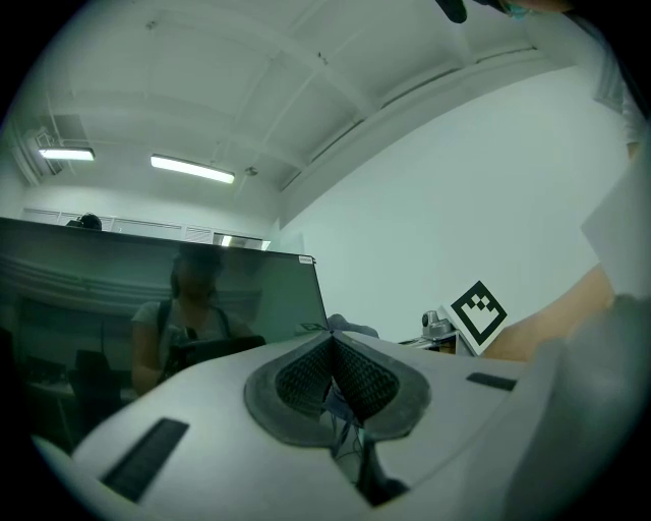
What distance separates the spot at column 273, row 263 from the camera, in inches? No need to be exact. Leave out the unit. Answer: 6
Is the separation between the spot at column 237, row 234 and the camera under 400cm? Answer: yes
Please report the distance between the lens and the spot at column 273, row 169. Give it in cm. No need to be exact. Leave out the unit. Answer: 284
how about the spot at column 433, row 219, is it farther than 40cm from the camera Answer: yes
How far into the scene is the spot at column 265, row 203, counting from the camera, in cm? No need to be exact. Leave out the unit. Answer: 303
